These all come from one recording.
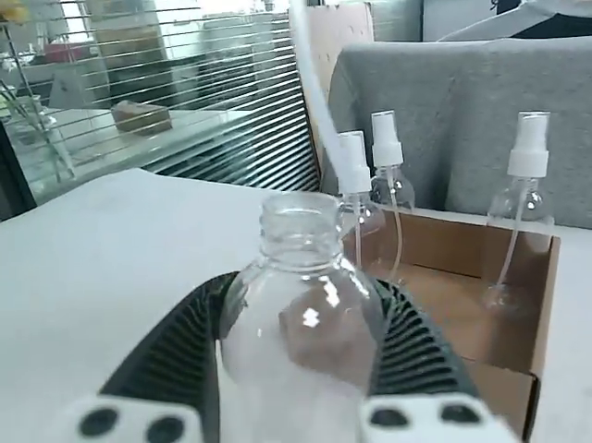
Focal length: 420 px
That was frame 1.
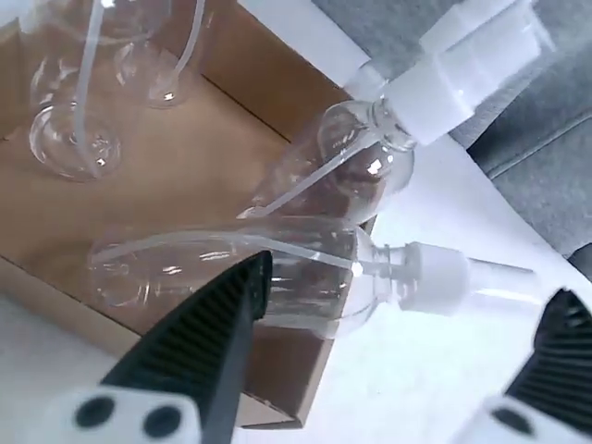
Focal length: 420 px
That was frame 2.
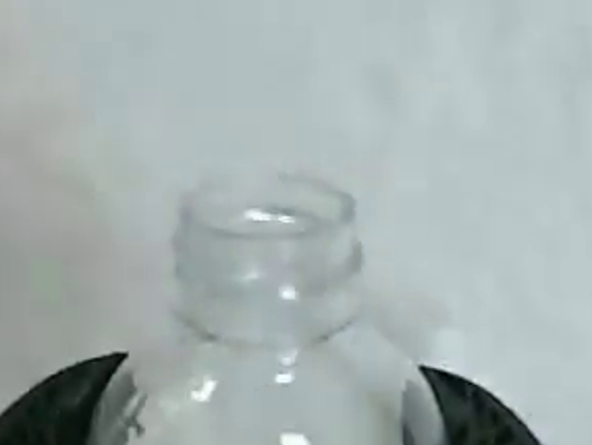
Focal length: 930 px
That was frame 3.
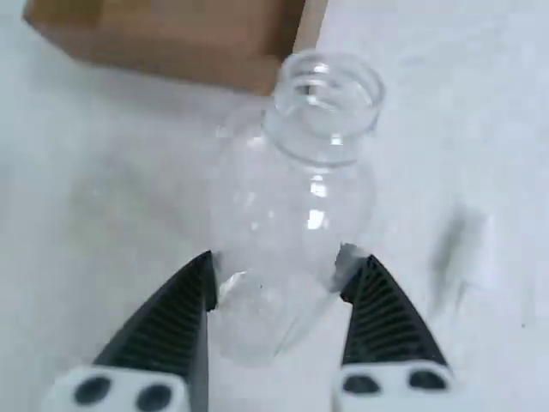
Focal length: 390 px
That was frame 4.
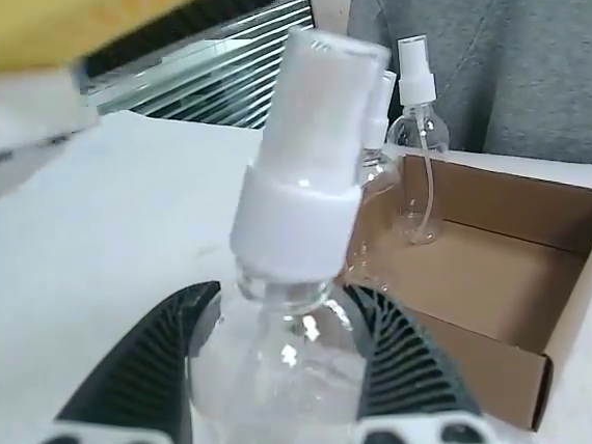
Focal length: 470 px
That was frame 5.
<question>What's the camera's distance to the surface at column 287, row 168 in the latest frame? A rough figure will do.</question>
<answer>3in</answer>
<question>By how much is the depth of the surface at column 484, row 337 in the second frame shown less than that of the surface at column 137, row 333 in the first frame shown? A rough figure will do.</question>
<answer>3in</answer>
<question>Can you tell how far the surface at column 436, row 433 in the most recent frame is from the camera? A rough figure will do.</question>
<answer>3in</answer>
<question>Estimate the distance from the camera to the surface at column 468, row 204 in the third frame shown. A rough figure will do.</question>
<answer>9in</answer>
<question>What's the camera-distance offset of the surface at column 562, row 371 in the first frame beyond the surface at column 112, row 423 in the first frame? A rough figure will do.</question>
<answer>8in</answer>
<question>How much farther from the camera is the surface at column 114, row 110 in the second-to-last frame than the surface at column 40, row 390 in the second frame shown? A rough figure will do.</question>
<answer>4in</answer>
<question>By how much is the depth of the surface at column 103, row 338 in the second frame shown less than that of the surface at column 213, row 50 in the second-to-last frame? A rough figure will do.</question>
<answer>2in</answer>
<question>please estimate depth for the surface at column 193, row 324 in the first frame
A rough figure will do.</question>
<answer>4in</answer>
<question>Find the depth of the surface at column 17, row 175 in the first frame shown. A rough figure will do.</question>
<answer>27in</answer>
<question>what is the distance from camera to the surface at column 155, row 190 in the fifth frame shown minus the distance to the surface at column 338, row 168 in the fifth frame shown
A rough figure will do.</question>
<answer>18in</answer>
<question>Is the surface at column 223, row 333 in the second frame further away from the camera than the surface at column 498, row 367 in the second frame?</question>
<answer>no</answer>
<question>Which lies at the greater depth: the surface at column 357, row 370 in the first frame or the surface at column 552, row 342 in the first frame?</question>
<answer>the surface at column 552, row 342 in the first frame</answer>
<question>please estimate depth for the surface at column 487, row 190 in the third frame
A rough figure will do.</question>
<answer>9in</answer>
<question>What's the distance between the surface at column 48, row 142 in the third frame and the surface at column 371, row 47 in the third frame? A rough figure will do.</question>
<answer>3in</answer>
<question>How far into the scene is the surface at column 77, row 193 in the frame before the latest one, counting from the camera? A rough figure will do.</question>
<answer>9in</answer>
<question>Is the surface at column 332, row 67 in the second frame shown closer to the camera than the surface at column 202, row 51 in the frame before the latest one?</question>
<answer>no</answer>
